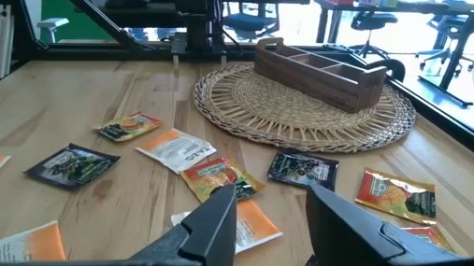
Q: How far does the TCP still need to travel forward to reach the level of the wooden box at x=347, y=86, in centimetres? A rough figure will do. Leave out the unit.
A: 38
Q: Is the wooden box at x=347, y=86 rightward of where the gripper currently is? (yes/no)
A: yes
